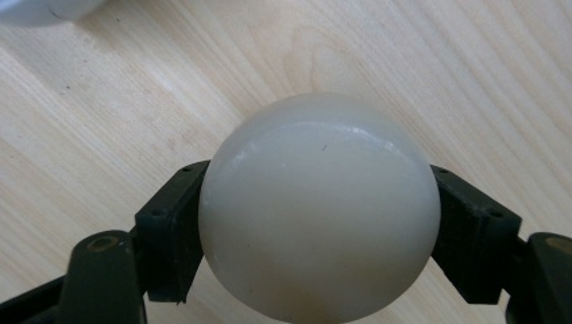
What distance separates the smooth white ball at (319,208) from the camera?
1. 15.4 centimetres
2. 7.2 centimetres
2
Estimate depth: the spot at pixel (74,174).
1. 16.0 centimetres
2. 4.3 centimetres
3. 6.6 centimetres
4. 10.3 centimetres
1
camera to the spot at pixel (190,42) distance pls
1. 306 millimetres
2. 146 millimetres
2
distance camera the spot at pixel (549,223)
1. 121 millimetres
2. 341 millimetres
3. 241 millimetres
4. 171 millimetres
4
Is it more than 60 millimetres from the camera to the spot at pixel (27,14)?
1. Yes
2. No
1
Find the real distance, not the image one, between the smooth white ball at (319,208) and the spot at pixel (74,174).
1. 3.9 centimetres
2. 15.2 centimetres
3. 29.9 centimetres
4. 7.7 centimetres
2
